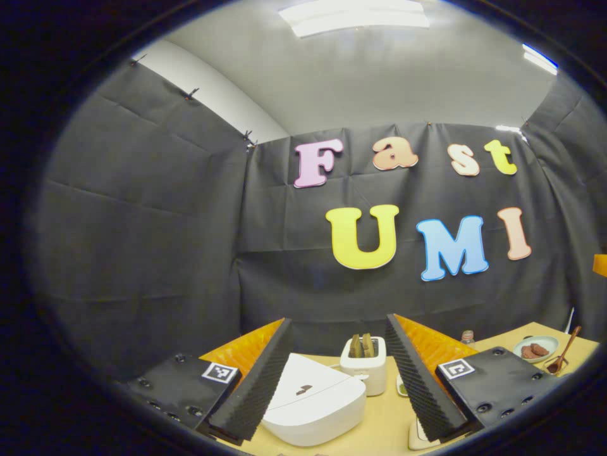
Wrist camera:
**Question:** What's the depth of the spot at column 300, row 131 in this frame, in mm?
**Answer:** Somewhere near 2970 millimetres.

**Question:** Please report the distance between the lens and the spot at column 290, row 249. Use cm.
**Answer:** It's roughly 101.9 centimetres from the lens.

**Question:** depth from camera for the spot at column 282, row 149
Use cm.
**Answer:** It's roughly 128.3 centimetres from the lens.

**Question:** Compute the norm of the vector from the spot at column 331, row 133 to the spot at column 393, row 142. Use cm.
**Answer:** ~42.2 centimetres

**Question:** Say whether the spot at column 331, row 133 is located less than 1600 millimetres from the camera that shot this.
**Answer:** Yes

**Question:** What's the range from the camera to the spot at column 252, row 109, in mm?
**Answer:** Somewhere near 2221 millimetres.

